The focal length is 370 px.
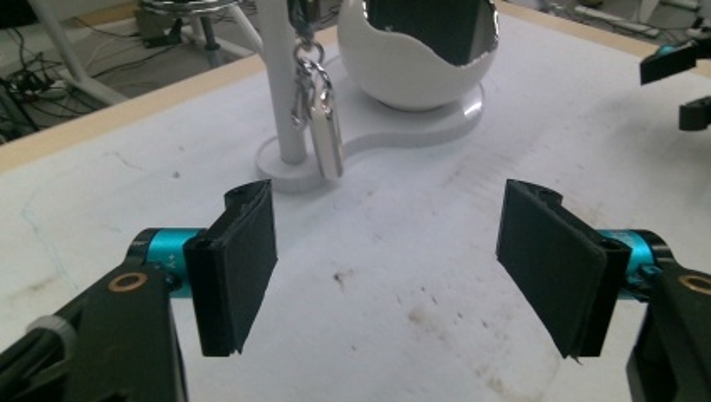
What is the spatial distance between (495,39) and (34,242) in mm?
363

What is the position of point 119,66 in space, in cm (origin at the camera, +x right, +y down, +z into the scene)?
(-108.6, -62.3, 166.3)

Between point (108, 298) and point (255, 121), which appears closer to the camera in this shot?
point (108, 298)

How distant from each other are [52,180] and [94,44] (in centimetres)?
203.1

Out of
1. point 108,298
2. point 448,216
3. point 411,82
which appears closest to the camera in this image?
point 108,298

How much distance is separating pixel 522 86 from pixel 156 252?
0.410 metres

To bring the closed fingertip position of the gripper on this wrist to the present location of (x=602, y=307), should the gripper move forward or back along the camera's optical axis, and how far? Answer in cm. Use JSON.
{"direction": "back", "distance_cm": 4.0}

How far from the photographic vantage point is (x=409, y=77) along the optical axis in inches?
10.89

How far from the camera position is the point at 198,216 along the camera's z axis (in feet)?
0.829

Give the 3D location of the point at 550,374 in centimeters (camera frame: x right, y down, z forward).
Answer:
(10.1, 9.0, 18.7)

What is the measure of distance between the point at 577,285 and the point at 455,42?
0.276 metres

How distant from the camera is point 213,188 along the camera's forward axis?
273mm

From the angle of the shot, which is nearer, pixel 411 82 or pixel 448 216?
pixel 448 216

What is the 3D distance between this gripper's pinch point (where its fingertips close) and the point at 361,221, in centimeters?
14.0

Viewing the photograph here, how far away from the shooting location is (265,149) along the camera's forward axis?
0.283m

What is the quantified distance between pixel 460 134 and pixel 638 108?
8.15 inches

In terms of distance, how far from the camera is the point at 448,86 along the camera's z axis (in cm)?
28.3

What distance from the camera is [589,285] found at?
0.074m

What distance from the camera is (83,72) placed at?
4.728ft

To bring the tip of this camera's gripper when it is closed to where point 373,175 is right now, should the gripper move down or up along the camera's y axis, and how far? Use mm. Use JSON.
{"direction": "up", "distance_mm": 28}

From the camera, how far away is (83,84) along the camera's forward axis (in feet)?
4.681

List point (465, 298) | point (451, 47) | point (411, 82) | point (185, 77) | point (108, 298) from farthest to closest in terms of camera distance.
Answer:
point (185, 77)
point (451, 47)
point (411, 82)
point (465, 298)
point (108, 298)

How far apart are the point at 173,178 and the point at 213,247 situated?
234 mm

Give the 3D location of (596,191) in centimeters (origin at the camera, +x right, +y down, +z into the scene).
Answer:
(18.8, -0.7, 28.2)

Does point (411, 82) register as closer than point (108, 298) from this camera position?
No

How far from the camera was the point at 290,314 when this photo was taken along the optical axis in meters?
0.206

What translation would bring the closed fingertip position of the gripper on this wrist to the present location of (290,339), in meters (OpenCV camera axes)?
(-0.045, 0.067, 0.082)
